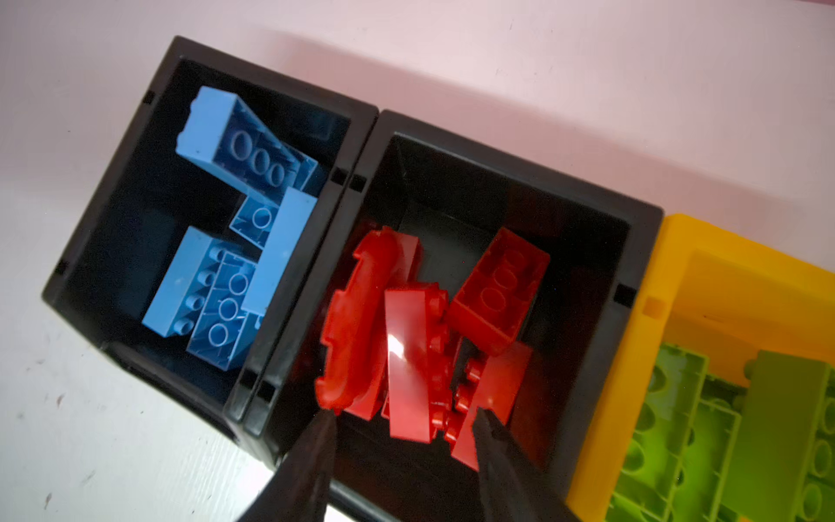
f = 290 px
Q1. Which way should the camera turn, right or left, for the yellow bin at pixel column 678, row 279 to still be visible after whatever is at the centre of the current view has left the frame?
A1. right

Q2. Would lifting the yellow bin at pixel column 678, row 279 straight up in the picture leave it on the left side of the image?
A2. no

